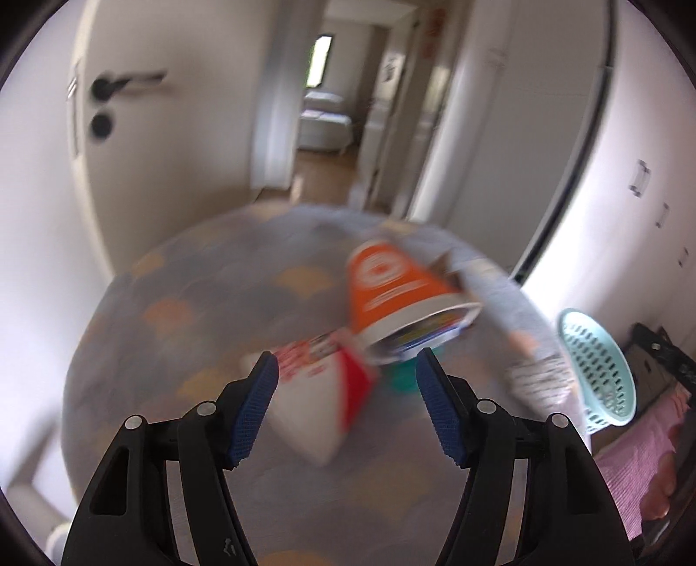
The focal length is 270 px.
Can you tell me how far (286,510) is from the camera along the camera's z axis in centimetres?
13.1

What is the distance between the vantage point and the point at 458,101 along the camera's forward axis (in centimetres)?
80.6

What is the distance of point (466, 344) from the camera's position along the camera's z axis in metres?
0.267

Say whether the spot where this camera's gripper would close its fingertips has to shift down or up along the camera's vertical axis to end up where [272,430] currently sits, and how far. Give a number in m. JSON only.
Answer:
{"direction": "down", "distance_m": 0.070}

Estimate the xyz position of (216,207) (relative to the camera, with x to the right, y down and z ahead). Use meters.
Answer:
(-0.462, -0.284, 0.835)

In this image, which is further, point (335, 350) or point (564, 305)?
point (564, 305)

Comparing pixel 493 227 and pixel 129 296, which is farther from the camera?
pixel 493 227

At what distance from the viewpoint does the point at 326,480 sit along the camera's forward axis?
0.153 metres

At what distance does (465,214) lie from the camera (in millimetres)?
1024

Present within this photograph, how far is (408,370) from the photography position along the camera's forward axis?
0.217 meters

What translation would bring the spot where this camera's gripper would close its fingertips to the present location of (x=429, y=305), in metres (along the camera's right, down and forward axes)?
(0.064, -0.022, 0.070)

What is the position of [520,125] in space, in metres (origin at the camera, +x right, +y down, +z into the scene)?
(0.591, -0.558, 0.644)

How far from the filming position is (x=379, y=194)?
2341 mm

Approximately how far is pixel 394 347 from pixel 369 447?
3.21 inches

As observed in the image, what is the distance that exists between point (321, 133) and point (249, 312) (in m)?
3.617

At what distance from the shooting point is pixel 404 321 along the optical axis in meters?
0.195

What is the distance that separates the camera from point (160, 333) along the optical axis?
20.6cm

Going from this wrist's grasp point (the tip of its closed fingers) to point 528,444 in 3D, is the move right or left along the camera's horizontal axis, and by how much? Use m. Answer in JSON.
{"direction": "right", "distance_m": 0.055}

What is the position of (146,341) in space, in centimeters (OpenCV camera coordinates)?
(-18.8, 5.0, 19.5)

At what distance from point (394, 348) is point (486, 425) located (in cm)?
13.7

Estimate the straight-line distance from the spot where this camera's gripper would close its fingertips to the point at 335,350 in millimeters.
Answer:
61

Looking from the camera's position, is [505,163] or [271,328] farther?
[505,163]

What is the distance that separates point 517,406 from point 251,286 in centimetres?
30.8

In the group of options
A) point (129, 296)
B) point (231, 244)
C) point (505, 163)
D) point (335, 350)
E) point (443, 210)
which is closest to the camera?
point (335, 350)

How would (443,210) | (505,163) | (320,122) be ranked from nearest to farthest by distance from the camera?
(505,163)
(443,210)
(320,122)

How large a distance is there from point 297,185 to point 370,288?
8.022 feet

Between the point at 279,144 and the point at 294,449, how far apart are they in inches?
93.30
